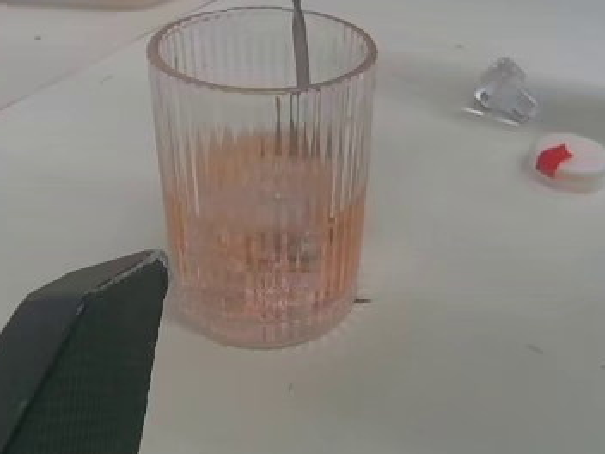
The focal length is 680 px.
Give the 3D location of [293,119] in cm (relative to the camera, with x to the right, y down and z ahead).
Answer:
(-0.2, -3.0, 18.8)

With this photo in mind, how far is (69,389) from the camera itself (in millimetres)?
69

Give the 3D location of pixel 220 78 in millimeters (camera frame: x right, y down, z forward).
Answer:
(-27, -50, 226)

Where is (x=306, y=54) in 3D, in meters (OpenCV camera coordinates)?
(0.002, -0.061, 0.236)

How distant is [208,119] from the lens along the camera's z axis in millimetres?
196

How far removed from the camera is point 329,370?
0.741 ft

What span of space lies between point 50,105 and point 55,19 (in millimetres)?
140

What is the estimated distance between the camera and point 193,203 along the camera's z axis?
8.49 inches

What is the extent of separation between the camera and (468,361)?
228 millimetres

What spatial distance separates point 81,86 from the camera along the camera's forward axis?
406 millimetres

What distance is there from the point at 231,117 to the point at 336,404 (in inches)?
3.73

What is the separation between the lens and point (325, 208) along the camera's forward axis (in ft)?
0.678

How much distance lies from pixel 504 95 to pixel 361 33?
0.170 m

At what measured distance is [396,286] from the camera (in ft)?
0.851

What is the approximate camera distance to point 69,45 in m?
0.454

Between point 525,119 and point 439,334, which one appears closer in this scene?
point 439,334

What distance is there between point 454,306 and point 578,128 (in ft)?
0.559

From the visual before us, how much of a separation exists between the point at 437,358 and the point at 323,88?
0.333 feet

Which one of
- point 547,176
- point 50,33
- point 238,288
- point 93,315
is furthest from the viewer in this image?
point 50,33

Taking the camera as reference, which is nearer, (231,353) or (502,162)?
(231,353)

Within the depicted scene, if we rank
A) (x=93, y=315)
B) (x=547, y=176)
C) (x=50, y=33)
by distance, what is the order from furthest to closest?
(x=50, y=33) > (x=547, y=176) > (x=93, y=315)

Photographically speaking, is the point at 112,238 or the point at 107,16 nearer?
the point at 112,238

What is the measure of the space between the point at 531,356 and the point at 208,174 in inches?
4.92
